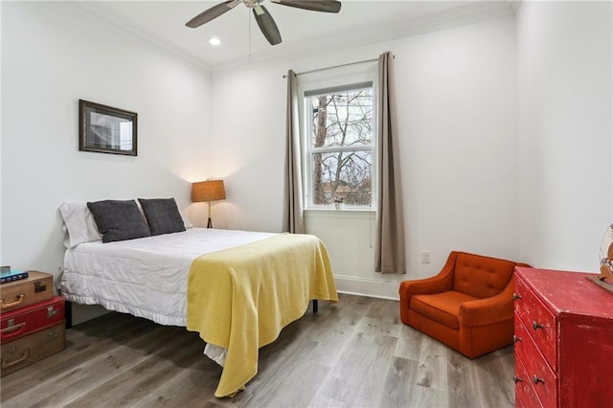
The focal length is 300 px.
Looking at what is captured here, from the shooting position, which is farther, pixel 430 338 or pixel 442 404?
pixel 430 338

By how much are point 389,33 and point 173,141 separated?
2.84 meters

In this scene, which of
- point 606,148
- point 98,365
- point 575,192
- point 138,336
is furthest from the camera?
point 138,336

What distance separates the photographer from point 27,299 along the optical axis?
2084 millimetres

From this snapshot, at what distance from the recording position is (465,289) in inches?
105

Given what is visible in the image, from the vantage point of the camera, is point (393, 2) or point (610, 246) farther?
point (393, 2)

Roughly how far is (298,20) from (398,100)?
1345mm

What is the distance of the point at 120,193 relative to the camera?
3131 millimetres

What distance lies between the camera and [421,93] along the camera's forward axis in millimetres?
3137

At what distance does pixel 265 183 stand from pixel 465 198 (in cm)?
235

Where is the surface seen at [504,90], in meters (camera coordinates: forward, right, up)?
(2.83, 1.88, 1.08)

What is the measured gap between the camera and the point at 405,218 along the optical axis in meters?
3.23

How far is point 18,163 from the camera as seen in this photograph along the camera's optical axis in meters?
2.36

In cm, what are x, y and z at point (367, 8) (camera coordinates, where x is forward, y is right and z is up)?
(293, 60, 192)

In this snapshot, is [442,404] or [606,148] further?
[442,404]

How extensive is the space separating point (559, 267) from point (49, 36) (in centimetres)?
424

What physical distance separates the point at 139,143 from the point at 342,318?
9.40 feet

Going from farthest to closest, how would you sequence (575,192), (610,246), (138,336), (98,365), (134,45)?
(134,45)
(138,336)
(98,365)
(575,192)
(610,246)

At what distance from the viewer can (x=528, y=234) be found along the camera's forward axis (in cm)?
253

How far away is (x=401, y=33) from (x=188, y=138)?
113 inches

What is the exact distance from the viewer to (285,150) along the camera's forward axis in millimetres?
3725

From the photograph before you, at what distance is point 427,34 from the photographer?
10.2 feet

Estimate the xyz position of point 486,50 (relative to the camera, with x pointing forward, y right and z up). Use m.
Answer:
(2.89, 1.74, 1.49)
